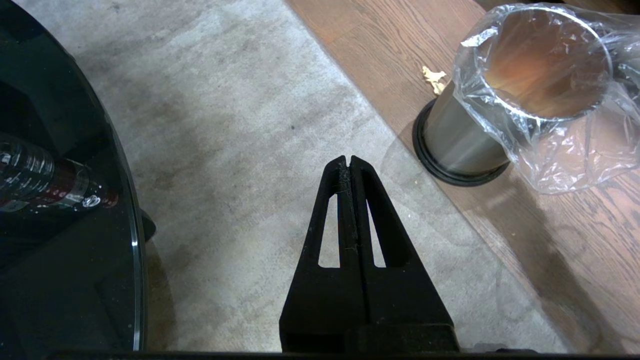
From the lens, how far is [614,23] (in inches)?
18.39

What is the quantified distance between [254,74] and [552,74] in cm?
63.5

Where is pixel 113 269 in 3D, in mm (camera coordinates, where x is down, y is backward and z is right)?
(70, -272, -175)

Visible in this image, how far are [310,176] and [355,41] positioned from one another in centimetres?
39.1

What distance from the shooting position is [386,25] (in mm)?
865

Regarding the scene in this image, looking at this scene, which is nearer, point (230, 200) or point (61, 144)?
point (61, 144)

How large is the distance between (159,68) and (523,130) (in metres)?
0.826

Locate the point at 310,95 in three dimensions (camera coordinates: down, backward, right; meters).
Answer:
(-0.225, -0.806, -0.028)

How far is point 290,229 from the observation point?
0.706 m

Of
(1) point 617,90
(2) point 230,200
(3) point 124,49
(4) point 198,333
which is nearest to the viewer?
(1) point 617,90

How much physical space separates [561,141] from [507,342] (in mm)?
428

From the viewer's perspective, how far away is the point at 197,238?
70.5 centimetres

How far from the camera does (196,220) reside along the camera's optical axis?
71.7 cm

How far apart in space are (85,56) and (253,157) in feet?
1.783

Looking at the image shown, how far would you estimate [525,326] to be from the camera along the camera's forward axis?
660mm

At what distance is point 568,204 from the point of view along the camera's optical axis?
723 mm

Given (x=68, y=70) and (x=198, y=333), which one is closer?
(x=68, y=70)

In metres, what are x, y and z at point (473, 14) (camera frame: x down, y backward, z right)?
(-0.464, -0.872, 0.411)

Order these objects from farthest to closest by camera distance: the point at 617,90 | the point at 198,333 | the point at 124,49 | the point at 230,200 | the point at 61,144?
the point at 124,49, the point at 230,200, the point at 198,333, the point at 617,90, the point at 61,144

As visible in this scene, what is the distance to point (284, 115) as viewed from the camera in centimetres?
79.1

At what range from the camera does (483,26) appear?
0.480 meters

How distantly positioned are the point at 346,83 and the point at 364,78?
0.047 m

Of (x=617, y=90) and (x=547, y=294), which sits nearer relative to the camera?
(x=617, y=90)
